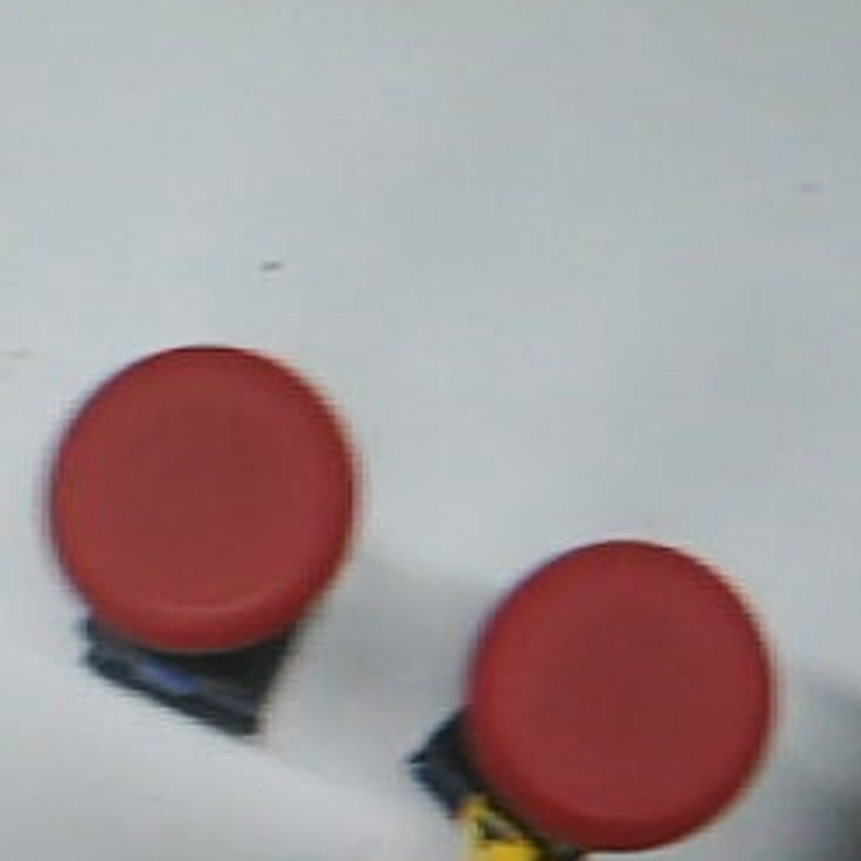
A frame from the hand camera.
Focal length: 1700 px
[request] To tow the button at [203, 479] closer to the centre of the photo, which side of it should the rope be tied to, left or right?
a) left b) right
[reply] b
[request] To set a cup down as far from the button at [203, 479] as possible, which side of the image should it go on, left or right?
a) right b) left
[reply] a
